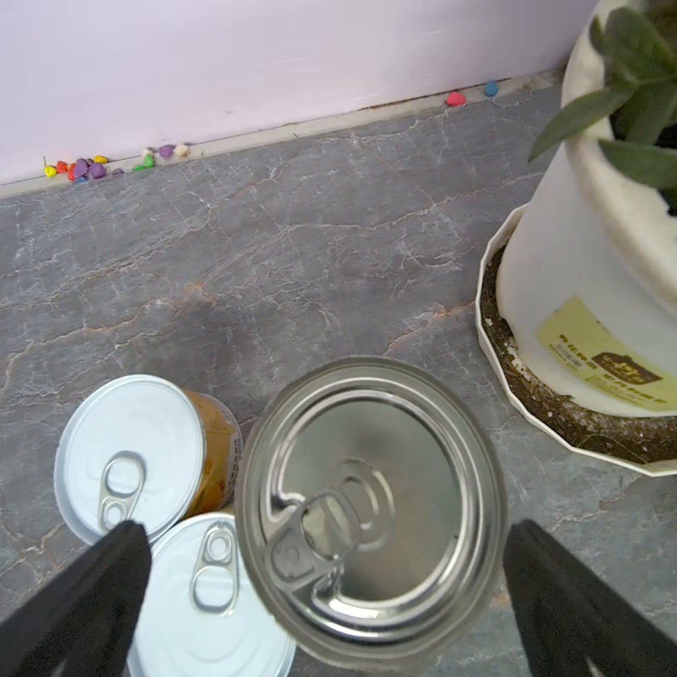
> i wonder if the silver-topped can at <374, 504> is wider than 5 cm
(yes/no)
yes
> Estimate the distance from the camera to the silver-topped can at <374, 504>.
12.3 cm
